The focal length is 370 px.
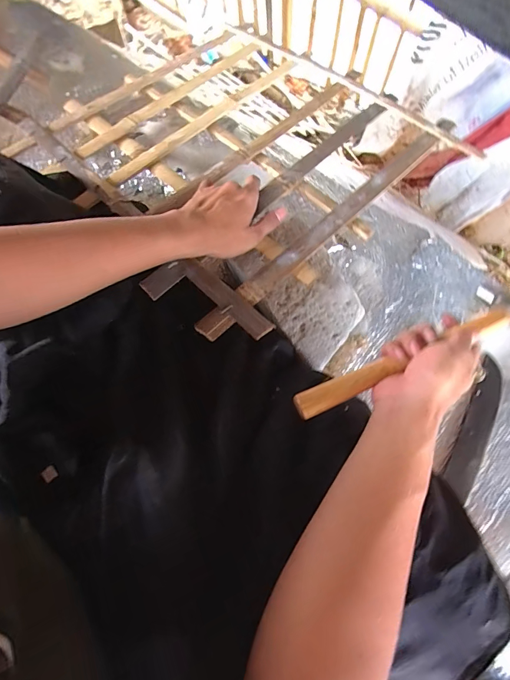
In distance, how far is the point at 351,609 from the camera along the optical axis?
9.89 inches

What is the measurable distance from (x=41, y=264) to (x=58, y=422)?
152mm

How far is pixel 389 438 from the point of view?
0.994 feet

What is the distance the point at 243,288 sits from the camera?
0.433m

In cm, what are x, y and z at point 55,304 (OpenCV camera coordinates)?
(-18.6, -3.3, 34.8)

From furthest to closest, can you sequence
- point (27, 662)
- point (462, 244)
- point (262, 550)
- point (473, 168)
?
point (462, 244), point (473, 168), point (262, 550), point (27, 662)

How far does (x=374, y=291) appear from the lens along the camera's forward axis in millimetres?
571

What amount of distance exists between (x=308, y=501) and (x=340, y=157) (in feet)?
3.905

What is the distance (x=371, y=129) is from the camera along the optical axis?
114.1 cm

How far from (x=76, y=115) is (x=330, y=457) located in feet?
2.064

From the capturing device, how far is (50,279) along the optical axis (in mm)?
329

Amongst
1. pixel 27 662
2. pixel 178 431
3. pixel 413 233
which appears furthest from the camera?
pixel 413 233

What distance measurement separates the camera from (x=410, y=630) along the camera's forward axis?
0.281 m

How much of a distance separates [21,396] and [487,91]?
1.047 metres

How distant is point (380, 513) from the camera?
275mm

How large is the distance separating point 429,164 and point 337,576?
113.0 centimetres

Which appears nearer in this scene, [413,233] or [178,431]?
[178,431]

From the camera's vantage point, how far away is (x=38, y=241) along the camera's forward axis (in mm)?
319

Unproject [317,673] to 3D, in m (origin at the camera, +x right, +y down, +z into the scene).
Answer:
(0.039, 0.210, 0.236)

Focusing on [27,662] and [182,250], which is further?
[182,250]

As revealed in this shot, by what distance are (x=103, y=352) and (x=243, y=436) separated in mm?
168

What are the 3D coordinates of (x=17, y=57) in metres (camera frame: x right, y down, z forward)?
(-0.376, -0.446, 0.591)

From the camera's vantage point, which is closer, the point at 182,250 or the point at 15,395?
the point at 15,395
